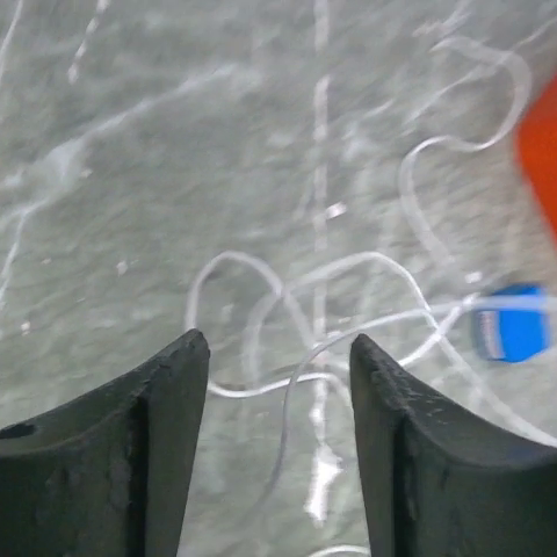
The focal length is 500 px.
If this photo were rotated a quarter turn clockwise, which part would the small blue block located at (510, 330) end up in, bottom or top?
bottom

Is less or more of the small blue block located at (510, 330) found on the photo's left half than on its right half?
less

